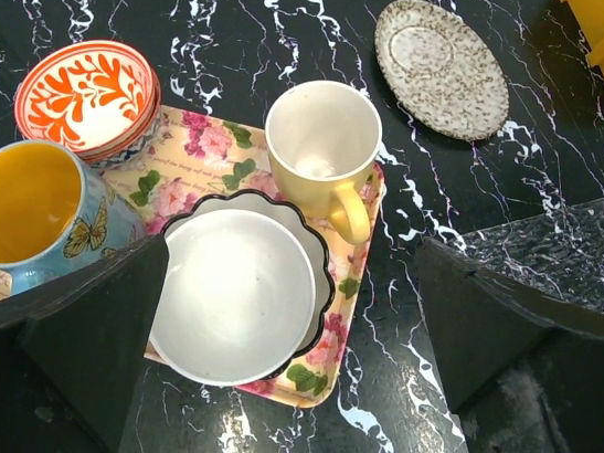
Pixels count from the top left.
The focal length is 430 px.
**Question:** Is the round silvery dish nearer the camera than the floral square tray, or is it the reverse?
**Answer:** The floral square tray is closest.

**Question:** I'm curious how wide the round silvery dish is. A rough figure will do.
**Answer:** About 17 cm across.

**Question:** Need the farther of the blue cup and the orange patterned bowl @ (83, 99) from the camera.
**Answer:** Looks like the orange patterned bowl.

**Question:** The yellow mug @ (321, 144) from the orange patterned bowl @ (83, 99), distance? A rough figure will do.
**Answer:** Around 23 cm.

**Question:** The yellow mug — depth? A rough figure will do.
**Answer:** The depth is 36 cm.

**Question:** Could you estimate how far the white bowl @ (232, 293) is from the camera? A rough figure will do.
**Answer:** It's roughly 34 cm from the lens.

